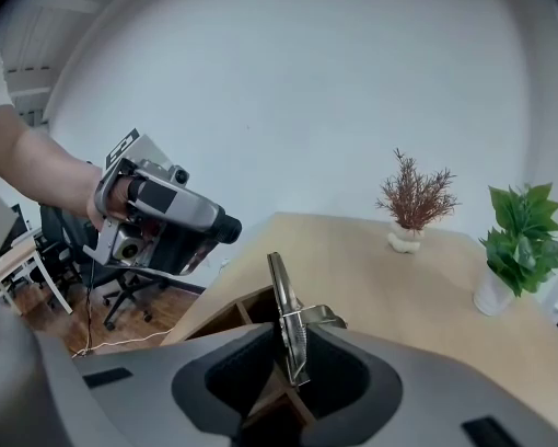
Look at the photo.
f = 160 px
pixel [379, 193] distance from lens: 25.2 in
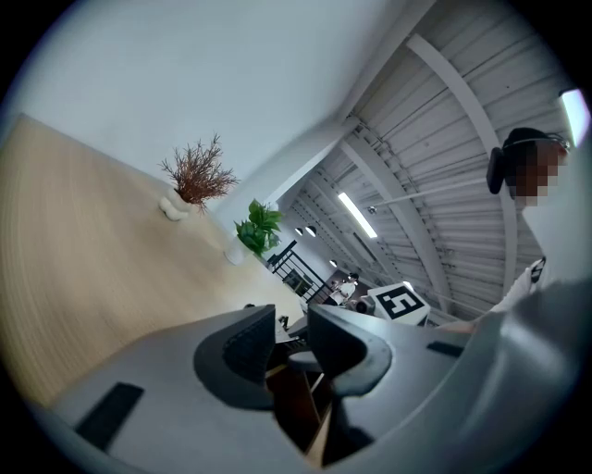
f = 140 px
pixel [309, 245] distance from lens: 171.5 in
